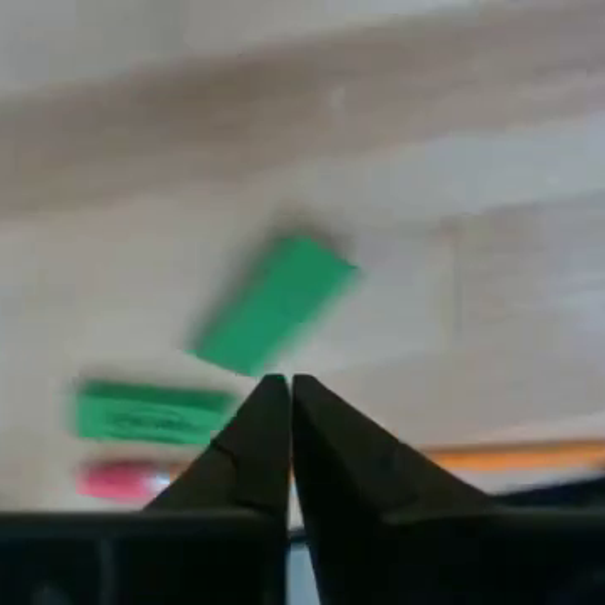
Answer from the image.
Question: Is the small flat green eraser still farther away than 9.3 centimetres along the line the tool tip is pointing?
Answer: nope

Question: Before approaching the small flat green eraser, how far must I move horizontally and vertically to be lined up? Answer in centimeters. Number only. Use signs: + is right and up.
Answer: (-3.9, -3.4)

